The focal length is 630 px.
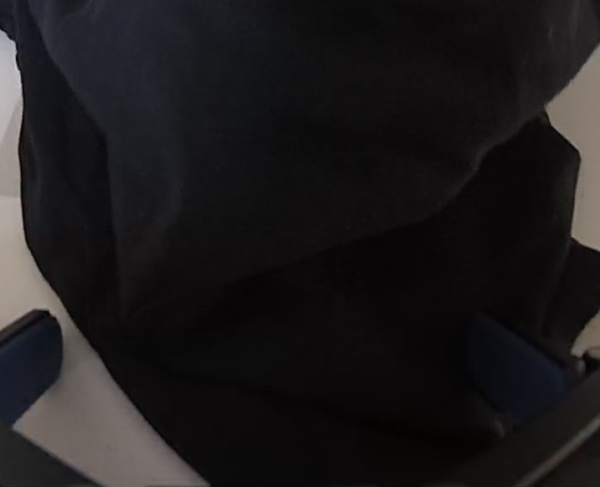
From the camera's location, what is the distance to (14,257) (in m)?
0.158

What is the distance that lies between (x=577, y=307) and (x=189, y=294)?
101mm

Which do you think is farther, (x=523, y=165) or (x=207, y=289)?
(x=523, y=165)

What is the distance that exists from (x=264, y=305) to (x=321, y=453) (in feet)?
0.121

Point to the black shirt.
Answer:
(334, 63)

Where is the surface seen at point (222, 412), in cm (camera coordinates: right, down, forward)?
(-1.7, 3.8, 13.8)

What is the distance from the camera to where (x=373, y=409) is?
0.458 feet

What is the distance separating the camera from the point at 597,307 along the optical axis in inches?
6.18

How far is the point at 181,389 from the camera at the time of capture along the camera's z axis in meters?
0.139

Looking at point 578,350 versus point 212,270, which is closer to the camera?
point 212,270

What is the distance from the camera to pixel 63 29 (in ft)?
0.462

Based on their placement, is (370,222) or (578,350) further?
(578,350)

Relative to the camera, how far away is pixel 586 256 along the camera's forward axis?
0.162 m

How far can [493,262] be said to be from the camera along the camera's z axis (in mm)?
150

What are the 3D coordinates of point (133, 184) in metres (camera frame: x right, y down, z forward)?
(-0.036, -0.012, 0.130)

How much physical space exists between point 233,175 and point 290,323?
0.132 feet

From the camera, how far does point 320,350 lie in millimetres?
142
